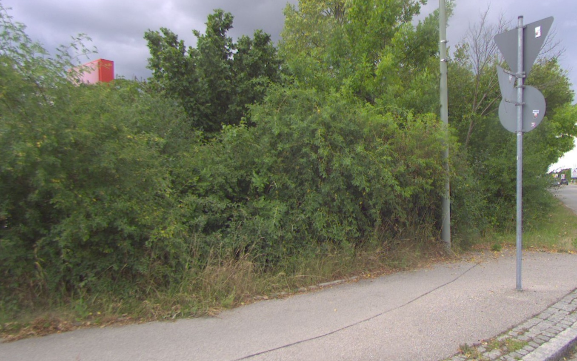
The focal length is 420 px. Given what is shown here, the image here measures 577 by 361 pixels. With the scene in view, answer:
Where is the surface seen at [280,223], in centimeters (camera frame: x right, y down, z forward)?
(-9, 50, 513)

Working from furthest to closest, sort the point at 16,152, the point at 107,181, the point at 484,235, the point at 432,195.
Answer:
the point at 484,235, the point at 432,195, the point at 107,181, the point at 16,152

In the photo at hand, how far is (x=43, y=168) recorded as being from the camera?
413 centimetres

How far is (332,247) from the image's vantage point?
6193mm

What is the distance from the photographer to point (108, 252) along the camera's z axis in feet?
16.1

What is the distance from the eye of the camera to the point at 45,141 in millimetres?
4088

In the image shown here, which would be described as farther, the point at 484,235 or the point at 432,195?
the point at 484,235

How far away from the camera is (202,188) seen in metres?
5.97

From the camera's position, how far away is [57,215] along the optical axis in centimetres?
479

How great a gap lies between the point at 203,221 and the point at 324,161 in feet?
6.09

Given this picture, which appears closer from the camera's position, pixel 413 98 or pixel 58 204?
pixel 58 204

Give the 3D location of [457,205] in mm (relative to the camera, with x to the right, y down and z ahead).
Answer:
(3411, 482, 8222)

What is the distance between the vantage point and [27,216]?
4.64 metres

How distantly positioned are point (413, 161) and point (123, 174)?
14.4 feet

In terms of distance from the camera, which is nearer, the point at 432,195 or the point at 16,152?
the point at 16,152

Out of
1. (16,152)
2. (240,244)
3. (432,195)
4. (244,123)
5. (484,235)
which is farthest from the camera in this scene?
(484,235)

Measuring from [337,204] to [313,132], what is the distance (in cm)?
112

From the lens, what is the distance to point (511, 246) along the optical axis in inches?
342

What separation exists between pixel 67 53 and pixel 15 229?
1851 mm

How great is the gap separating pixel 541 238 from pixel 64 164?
368 inches

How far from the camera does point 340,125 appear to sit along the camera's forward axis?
6.50m

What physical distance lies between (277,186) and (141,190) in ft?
6.39

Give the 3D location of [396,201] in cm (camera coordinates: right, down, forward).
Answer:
(170, 32, 648)
